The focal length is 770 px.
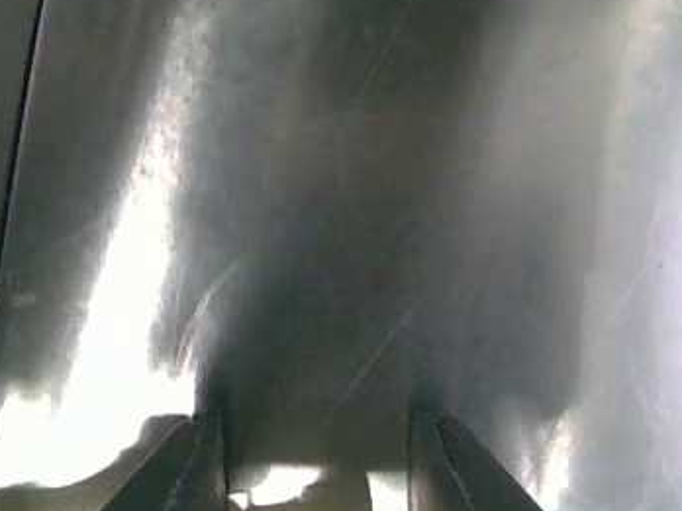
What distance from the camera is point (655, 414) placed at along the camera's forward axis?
0.097 metres

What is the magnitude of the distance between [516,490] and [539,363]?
0.082ft

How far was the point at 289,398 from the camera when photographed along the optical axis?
97 mm

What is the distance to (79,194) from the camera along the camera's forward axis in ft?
0.296

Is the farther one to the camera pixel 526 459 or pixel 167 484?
pixel 526 459

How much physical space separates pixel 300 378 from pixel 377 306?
1.3cm

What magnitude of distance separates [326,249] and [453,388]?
0.023 metres

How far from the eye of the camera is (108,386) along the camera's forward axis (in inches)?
3.82

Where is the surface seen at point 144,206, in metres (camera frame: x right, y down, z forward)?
(-0.024, -0.006, 0.091)

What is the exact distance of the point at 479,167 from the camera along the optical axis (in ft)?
0.292

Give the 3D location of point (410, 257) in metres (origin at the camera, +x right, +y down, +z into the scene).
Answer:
(0.008, 0.000, 0.092)

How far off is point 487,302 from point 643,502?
1.31 inches

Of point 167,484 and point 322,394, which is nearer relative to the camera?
point 167,484

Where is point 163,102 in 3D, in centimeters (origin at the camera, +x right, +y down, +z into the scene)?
(-2.1, -1.8, 8.7)

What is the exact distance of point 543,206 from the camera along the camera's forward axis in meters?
0.090

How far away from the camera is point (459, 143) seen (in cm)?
8.8

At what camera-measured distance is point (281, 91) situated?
0.087m

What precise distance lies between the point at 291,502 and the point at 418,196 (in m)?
0.043

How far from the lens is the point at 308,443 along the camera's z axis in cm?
9.9
